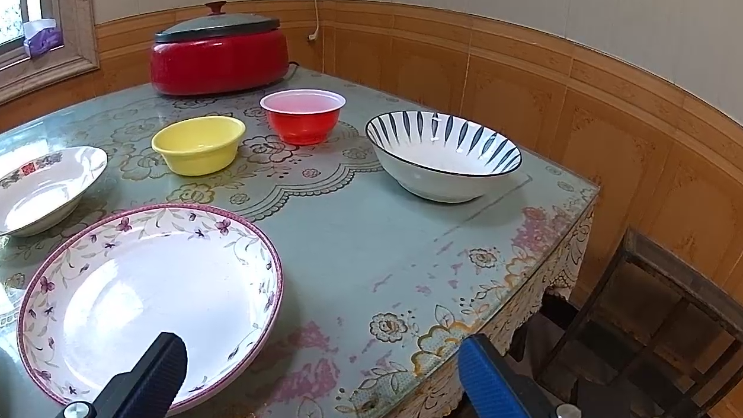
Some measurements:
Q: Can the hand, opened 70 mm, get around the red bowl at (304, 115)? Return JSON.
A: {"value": false}
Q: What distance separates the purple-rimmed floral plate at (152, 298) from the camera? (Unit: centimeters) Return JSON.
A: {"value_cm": 25.4}
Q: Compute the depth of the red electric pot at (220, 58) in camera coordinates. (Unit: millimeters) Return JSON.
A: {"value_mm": 648}
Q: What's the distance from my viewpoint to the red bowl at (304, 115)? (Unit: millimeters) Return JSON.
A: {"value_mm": 447}
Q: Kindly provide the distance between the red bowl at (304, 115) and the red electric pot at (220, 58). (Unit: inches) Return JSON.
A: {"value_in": 13.2}
